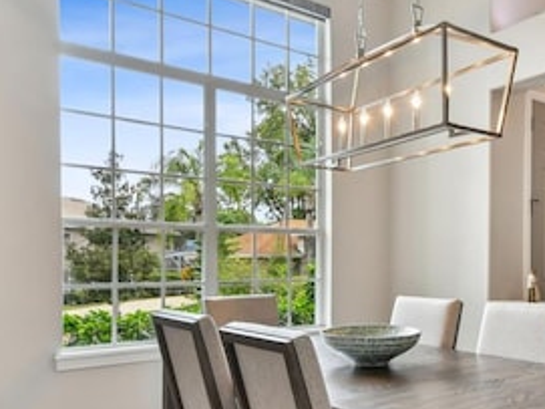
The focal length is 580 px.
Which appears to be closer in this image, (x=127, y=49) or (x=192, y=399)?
(x=192, y=399)

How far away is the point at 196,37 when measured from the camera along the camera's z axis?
13.8 feet

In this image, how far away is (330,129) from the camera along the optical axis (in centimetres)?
455

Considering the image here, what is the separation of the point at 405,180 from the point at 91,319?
2493mm

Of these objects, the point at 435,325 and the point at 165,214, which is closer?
the point at 435,325

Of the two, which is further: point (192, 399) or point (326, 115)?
point (326, 115)

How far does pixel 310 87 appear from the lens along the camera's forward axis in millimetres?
2645

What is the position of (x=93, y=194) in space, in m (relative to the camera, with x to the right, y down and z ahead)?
(-1.01, -0.03, 3.80)

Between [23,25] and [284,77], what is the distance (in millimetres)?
1648

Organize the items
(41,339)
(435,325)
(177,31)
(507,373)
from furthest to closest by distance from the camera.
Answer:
(177,31), (41,339), (435,325), (507,373)

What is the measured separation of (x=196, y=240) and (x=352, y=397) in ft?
7.72

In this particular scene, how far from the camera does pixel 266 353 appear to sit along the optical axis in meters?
1.70

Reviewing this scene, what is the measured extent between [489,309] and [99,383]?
2320 millimetres

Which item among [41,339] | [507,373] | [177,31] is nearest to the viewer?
[507,373]

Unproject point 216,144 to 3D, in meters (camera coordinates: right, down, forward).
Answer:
(-0.34, -0.39, 4.21)

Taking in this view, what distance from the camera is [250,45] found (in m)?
4.41

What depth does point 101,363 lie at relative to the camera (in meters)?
3.61

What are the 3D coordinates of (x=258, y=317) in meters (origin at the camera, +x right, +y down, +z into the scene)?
(-0.06, 0.64, 3.30)

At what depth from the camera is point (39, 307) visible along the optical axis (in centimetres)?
351

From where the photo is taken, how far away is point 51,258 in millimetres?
3565

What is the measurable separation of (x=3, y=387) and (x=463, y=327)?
287cm

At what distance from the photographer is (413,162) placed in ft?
15.1

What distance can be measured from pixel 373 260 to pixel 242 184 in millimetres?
1225
